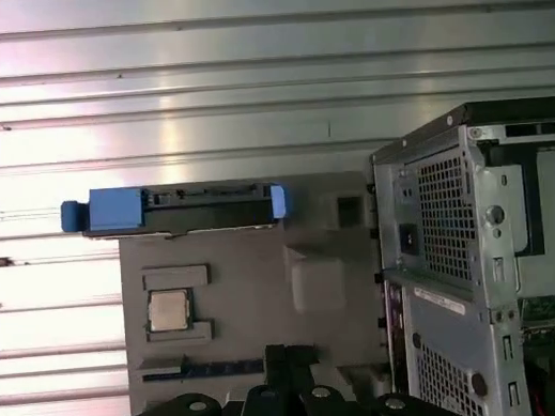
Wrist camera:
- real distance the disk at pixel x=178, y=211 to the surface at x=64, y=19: 27.0 centimetres
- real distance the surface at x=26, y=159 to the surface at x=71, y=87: 7.6 centimetres
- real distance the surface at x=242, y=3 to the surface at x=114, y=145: 17.3 centimetres
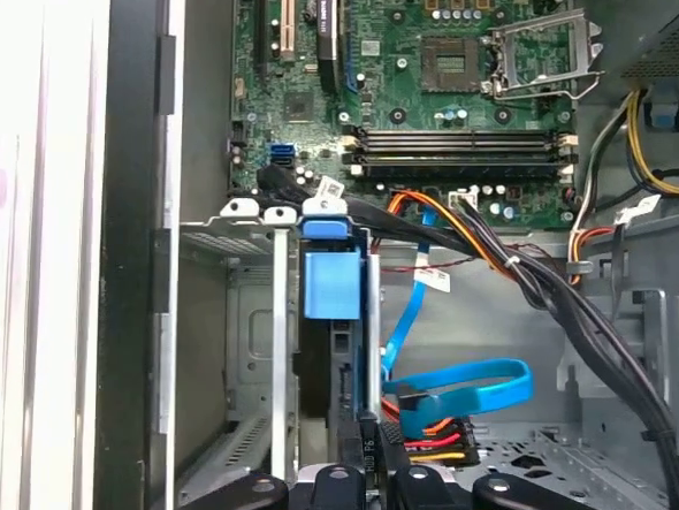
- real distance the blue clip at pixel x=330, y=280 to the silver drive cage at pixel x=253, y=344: 17.3 centimetres
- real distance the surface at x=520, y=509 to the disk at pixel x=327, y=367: 9.5 centimetres
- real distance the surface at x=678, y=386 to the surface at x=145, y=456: 20.1 centimetres
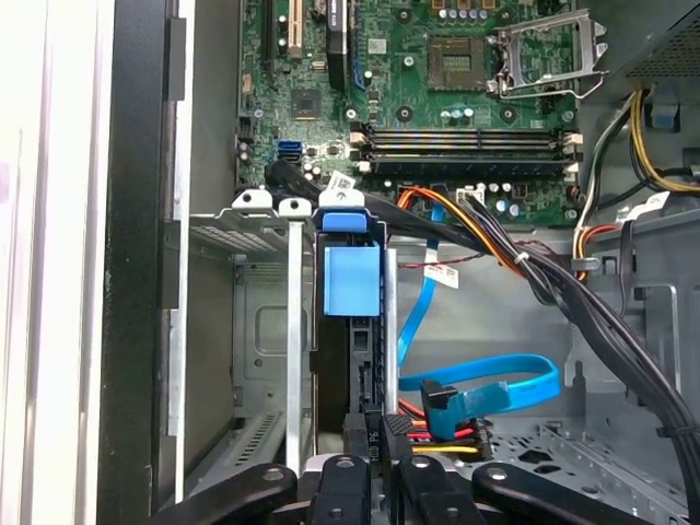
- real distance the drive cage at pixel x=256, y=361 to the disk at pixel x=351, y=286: 17.8 centimetres
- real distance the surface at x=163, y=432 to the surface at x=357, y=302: 8.2 centimetres
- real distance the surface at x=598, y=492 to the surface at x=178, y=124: 25.7 centimetres
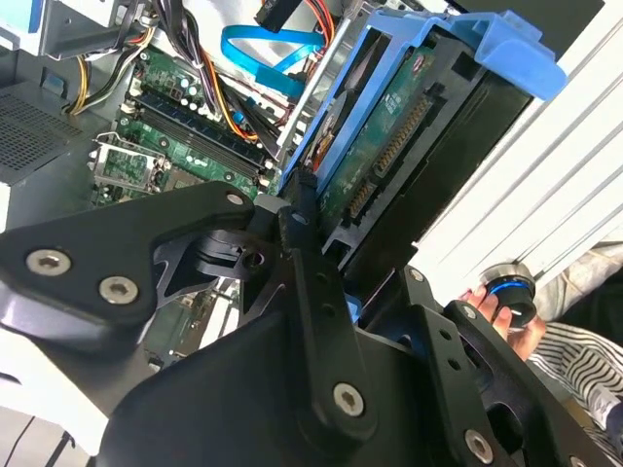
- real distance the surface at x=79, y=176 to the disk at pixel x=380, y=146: 37.6 centimetres
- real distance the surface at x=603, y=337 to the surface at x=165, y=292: 82.6 centimetres
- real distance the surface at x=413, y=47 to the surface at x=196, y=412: 11.6 centimetres
